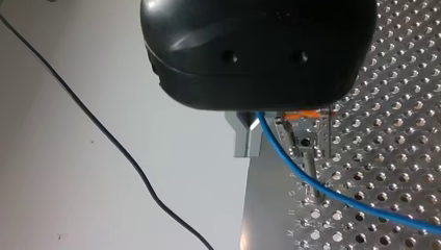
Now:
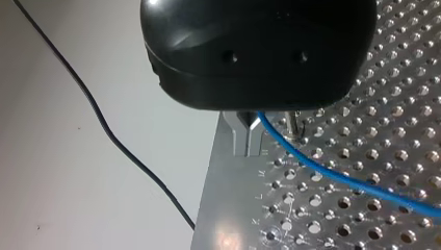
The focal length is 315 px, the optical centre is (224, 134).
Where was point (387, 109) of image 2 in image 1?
[395, 176]
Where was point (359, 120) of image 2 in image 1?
[372, 185]
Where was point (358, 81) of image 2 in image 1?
[369, 148]
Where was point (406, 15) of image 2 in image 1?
[410, 82]
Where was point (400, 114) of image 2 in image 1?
[407, 180]
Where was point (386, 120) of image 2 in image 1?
[395, 186]
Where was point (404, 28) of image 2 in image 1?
[408, 96]
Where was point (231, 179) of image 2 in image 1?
[264, 237]
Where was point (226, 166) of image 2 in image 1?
[258, 224]
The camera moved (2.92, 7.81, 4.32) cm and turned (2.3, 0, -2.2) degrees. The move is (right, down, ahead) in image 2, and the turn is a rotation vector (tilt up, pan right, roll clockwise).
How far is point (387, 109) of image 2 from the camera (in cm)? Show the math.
Same point in image 1: (395, 176)
Lens distortion: small
Without the rotation = (395, 176) rotated by (-2.3, 0, 2.2) degrees = (394, 196)
Disparity in y = 196 - 109 = 87 px
Pixels from centre = 196 - 134 = 62 px
Depth = (focal length * move down - pixels from centre * move ahead) / disparity = (315 * 7.81 - 62 * 4.32) / 87 = (2460.15 - 267.84) / 87 = 2192.31 / 87 = 25.2 cm
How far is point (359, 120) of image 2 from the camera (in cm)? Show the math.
Same point in image 1: (372, 185)
Lens distortion: small
Without the rotation = (372, 185) rotated by (-2.3, 0, 2.2) degrees = (371, 204)
Disparity in y = 204 - 120 = 84 px
Pixels from centre = 204 - 134 = 70 px
Depth = (focal length * move down - pixels from centre * move ahead) / disparity = (315 * 7.81 - 70 * 4.32) / 84 = (2460.15 - 302.4) / 84 = 2157.75 / 84 = 25.7 cm
